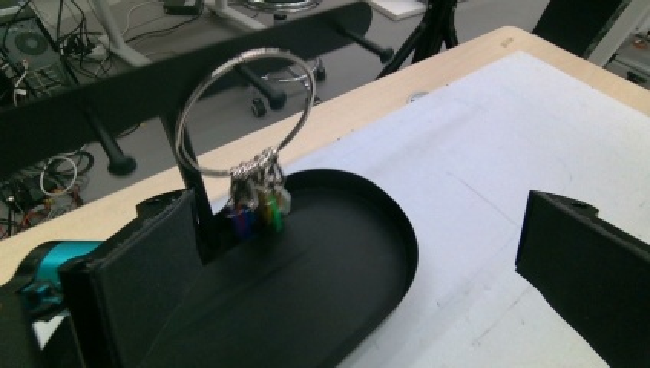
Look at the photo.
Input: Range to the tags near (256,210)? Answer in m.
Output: 0.285m
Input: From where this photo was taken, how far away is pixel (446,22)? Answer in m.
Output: 1.355m
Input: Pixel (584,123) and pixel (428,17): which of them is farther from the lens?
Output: Pixel (428,17)
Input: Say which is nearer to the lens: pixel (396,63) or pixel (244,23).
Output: Pixel (396,63)
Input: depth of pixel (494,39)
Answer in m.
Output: 0.621m
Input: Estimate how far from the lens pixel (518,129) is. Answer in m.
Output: 0.431m
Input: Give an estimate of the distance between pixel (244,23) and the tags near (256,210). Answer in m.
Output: 1.760m
